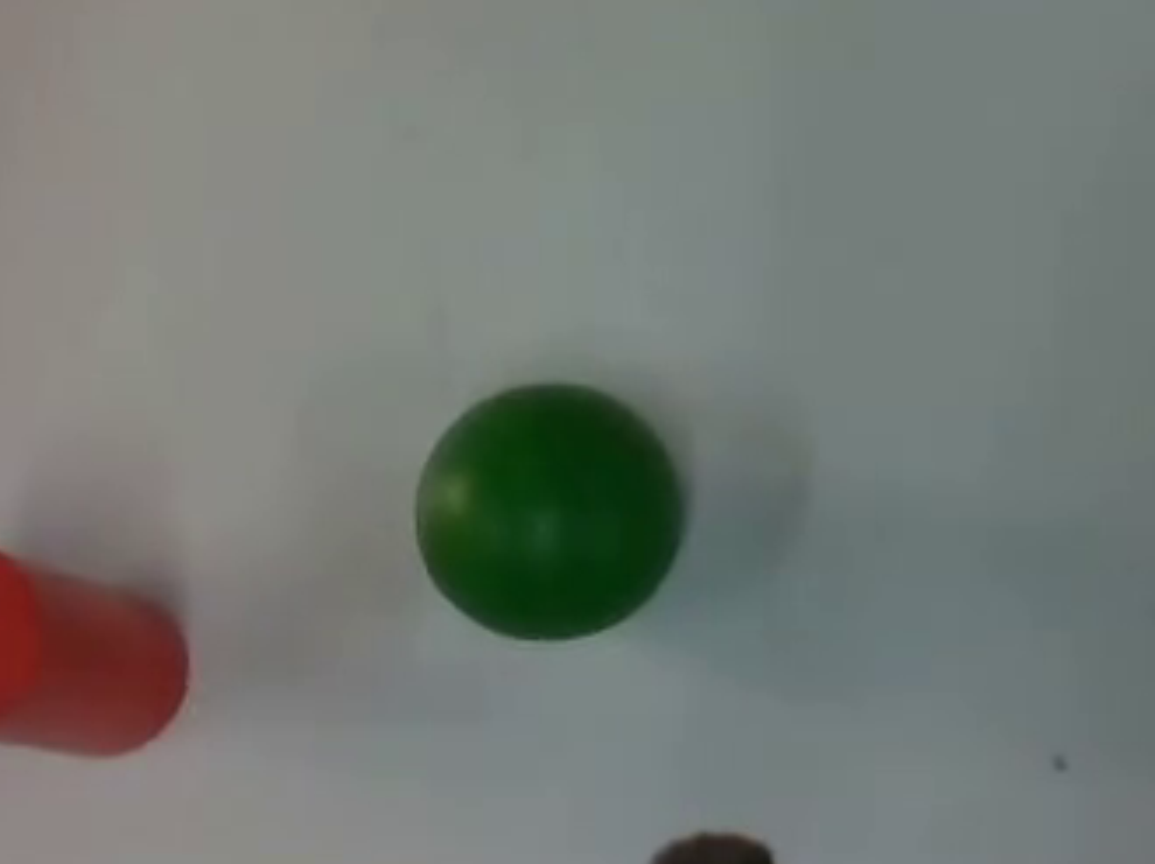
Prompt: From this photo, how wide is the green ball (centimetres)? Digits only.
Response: 4.4

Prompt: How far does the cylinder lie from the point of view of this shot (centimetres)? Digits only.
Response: 31.9

